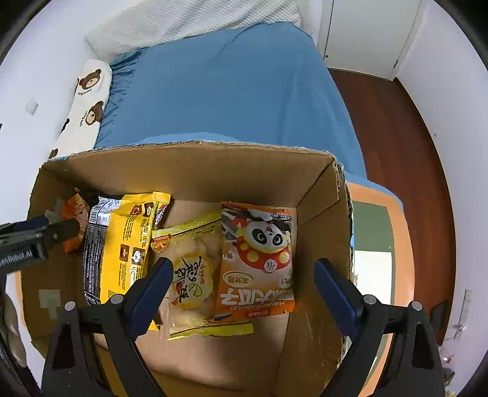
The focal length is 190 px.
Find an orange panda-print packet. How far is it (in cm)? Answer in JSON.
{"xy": [255, 282], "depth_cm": 15.3}
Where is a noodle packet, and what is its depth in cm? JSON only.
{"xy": [192, 245], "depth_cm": 17.3}
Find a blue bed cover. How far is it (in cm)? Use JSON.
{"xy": [260, 83], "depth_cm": 63.9}
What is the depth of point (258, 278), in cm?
15.5
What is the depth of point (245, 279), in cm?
15.3
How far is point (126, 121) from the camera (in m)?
0.71
